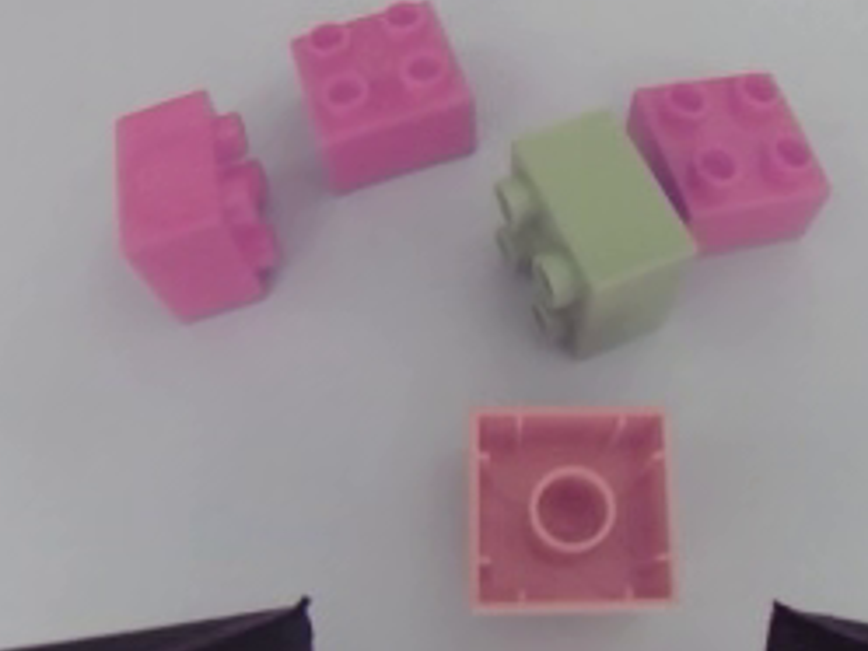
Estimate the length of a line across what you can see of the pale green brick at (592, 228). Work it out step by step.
Actual span ≈ 2.5 cm
Opposite edges: (529, 265), (659, 190)
Apparent span = √((659 - 529)² + (265 - 190)²) = 150 px
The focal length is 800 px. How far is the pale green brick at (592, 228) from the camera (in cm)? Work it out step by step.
Distance = focal length · actual span / apparent span = 800 · 2.5 / 150 = 13.3 cm
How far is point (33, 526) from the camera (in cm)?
13.5
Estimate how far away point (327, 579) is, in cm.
13.6
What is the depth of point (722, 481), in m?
0.146
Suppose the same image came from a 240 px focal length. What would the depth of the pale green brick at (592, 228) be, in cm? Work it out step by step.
Distance = focal length · actual span / apparent span = 240 · 2.5 / 150 = 4.0 cm
